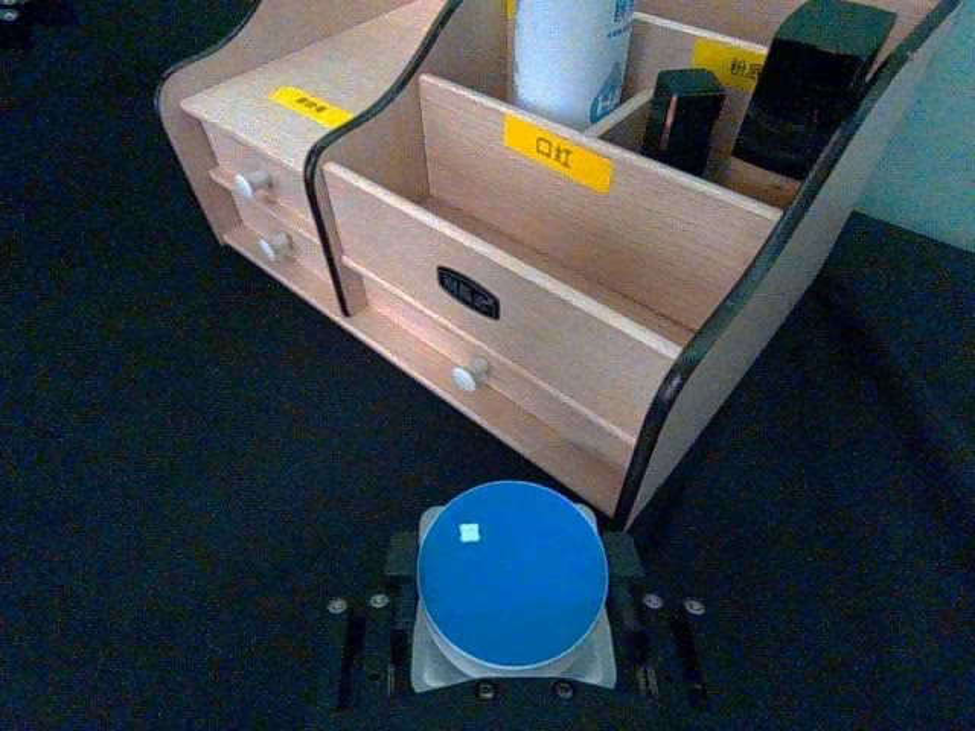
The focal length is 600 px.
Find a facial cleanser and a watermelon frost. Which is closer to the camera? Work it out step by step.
Facial cleanser: at (567, 52), depth ≈ 21.5 cm
Watermelon frost: at (514, 568), depth ≈ 14.3 cm
Depths: 14.3 < 21.5
Answer: watermelon frost
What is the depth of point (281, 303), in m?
0.32
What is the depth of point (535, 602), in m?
0.14
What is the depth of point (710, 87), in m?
0.20
